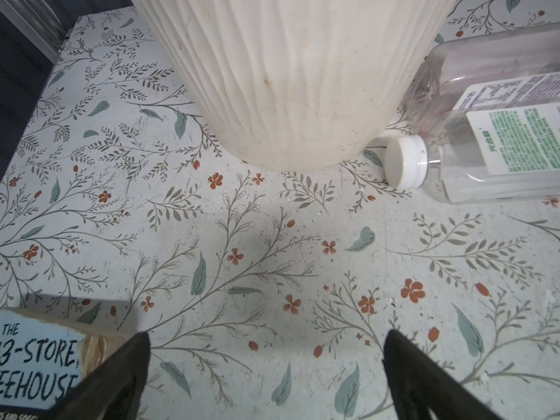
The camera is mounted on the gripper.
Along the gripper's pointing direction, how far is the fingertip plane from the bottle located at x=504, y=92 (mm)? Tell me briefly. Roughly 130 millimetres ahead of the tips.
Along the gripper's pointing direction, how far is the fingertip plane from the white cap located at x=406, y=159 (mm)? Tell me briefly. Roughly 111 millimetres ahead of the tips.
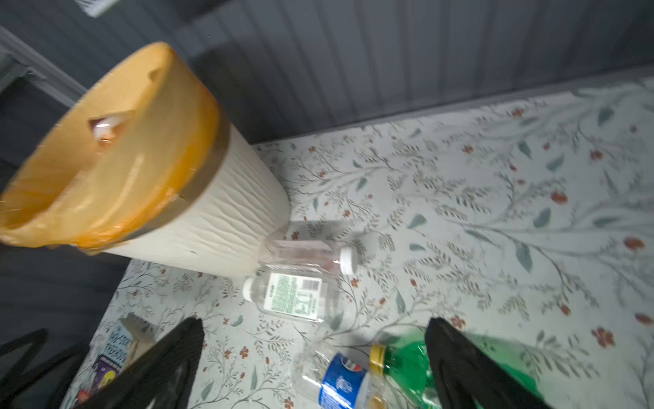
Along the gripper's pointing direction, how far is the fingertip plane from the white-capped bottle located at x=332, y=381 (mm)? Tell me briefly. Roughly 84 millimetres ahead of the tips.
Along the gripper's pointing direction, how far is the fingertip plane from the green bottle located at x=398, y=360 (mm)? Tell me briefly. Roughly 104 millimetres ahead of the tips.
